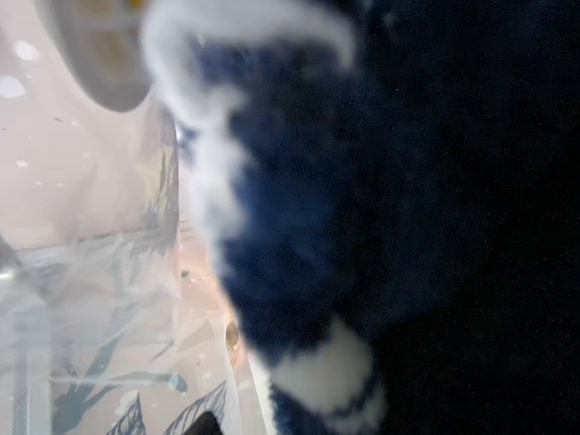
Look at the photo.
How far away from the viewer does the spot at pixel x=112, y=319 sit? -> approx. 28.2 in
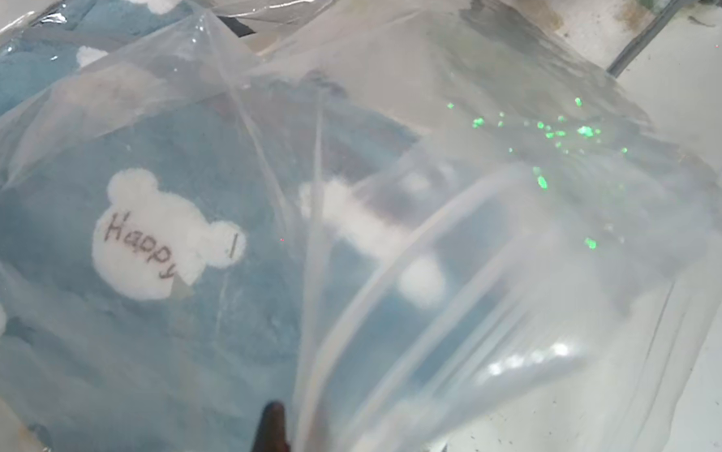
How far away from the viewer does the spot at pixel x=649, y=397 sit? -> approx. 14.8 in
